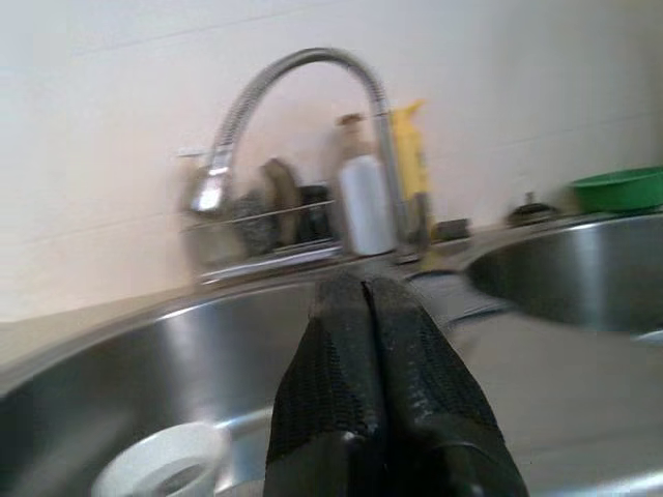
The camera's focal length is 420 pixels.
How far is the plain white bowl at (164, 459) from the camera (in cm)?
42.7
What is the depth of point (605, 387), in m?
0.177
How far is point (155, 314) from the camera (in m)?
0.513
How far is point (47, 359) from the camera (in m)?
0.416
